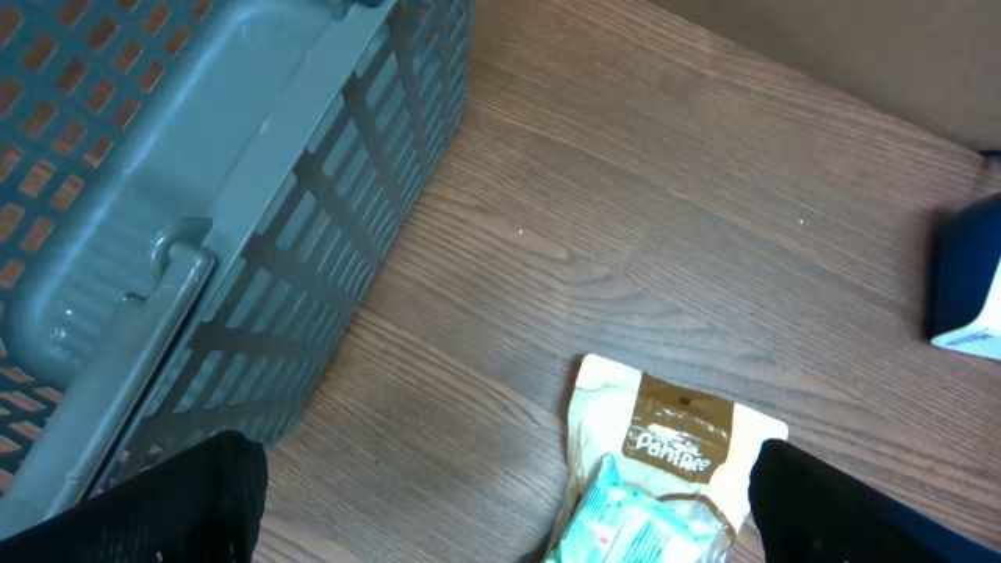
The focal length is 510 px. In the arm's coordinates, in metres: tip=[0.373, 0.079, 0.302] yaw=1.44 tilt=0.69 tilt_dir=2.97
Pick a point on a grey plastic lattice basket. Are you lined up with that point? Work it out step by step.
Grey plastic lattice basket: at (227, 132)
Going straight down, the gripper lands at: (486, 416)
Offset right in the picture ≈ -0.219 m
Offset up in the picture ≈ 0.226 m
Picture right, in the arm's axes = (cos(yaw), sin(yaw)) = (cos(1.44), sin(1.44)) = (0.130, 0.991)
Picture up, in the arm's axes = (-sin(yaw), cos(yaw)) = (-0.991, 0.130)
Move = offset right * picture right + offset up * picture up = -0.219 * (0.130, 0.991) + 0.226 * (-0.991, 0.130) = (-0.252, -0.188) m
Goal = tip + move = (0.373, 0.079) + (-0.252, -0.188) = (0.121, -0.109) m
Distance to move = sqrt((-0.252)^2 + (-0.188)^2) = 0.314 m
Lined up (within 0.02 m)? 0.314 >= 0.02, so no
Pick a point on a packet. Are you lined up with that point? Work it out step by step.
Packet: at (665, 440)
Going straight down, the gripper lands at: (486, 416)
Offset right in the picture ≈ 0.123 m
Offset up in the picture ≈ -0.013 m
Picture right, in the arm's axes = (cos(yaw), sin(yaw)) = (cos(1.44), sin(1.44)) = (0.130, 0.991)
Picture up, in the arm's axes = (-sin(yaw), cos(yaw)) = (-0.991, 0.130)
Move = offset right * picture right + offset up * picture up = 0.123 * (0.130, 0.991) + (-0.013) * (-0.991, 0.130) = (0.029, 0.120) m
Goal = tip + move = (0.373, 0.079) + (0.029, 0.120) = (0.402, 0.199) m
Distance to move = sqrt(0.029^2 + 0.120^2) = 0.123 m
Lined up (within 0.02 m)? 0.123 >= 0.02, so no
